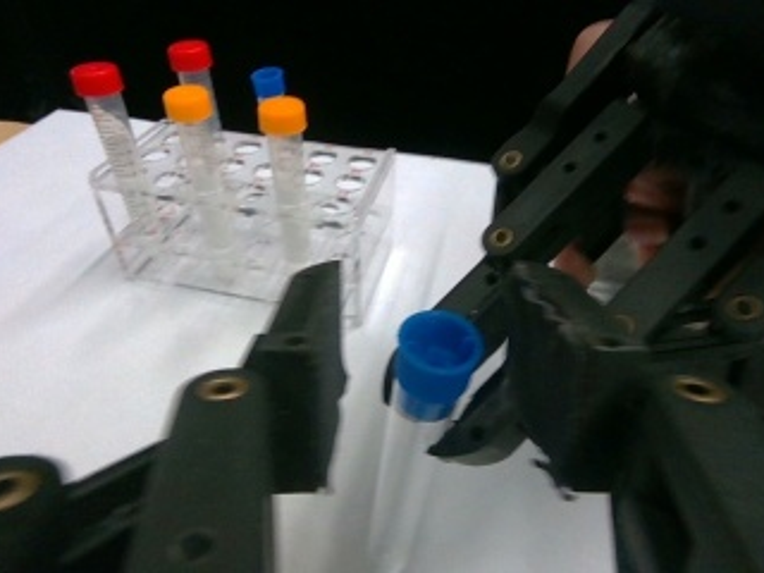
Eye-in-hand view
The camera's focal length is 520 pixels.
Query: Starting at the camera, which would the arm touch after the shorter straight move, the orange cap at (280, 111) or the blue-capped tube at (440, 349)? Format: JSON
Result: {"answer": "the blue-capped tube"}
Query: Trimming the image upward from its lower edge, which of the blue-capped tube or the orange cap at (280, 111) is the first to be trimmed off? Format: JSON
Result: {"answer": "the blue-capped tube"}
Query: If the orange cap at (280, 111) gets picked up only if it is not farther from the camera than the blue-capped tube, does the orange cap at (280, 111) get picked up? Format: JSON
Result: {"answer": "no"}
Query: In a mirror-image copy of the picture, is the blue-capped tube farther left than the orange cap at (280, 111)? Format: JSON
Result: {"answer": "yes"}
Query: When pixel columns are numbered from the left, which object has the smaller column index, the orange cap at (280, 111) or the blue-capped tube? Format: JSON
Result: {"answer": "the orange cap"}
